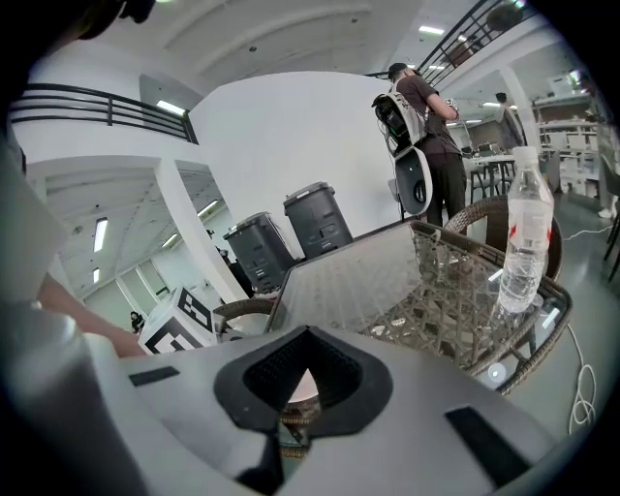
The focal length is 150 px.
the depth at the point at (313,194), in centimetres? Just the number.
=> 137
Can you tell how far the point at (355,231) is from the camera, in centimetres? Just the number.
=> 224
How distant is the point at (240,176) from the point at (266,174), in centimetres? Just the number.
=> 43
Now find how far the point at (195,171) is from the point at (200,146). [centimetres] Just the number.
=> 45
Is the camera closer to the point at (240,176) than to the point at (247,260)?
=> No
